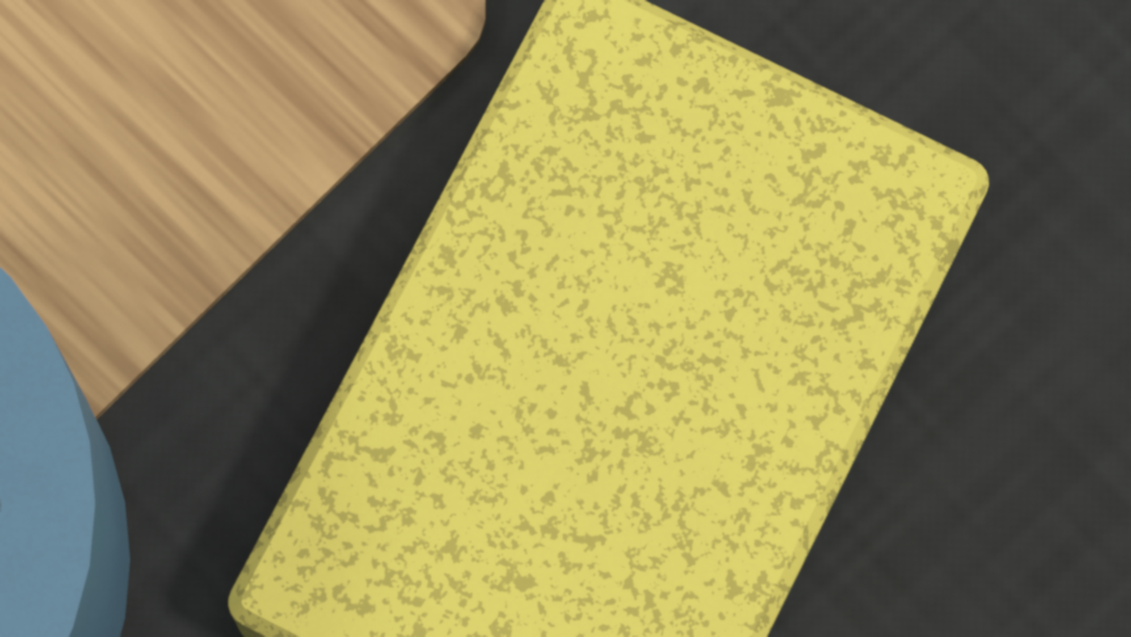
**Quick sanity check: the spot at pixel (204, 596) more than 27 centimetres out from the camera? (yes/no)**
yes

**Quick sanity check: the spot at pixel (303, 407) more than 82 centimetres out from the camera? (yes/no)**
no

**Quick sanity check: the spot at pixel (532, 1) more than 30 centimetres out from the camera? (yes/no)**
yes

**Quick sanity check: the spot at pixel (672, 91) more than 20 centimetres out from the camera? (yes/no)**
yes

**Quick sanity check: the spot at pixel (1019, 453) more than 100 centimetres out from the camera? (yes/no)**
no

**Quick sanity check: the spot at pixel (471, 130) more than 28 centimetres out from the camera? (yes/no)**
yes

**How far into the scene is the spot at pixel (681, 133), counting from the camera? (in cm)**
55.8 centimetres

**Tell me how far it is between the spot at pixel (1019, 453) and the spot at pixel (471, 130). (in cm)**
9.9 centimetres

